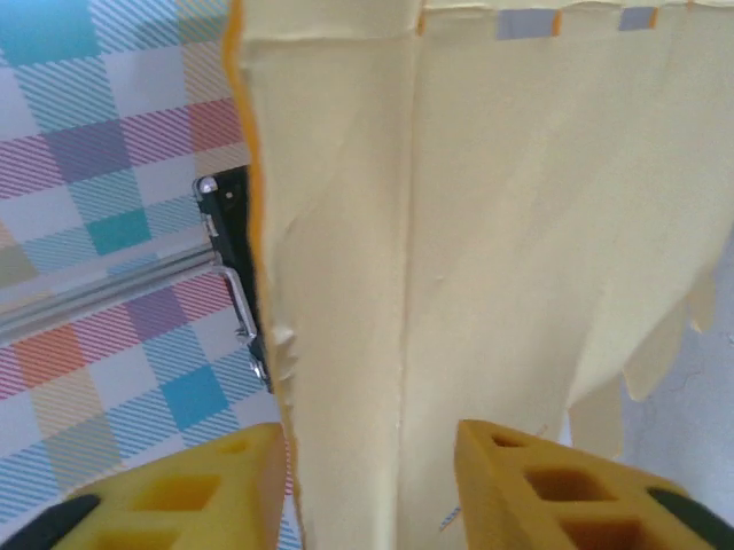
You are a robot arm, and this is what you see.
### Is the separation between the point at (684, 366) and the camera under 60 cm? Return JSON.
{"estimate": true}

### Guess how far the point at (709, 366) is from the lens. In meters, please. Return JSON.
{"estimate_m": 0.32}

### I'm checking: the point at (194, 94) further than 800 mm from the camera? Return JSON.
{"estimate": false}

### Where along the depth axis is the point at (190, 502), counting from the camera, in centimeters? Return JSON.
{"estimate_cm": 7}

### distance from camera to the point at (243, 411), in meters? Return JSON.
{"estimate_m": 0.76}

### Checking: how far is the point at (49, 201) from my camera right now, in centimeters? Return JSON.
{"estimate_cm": 62}

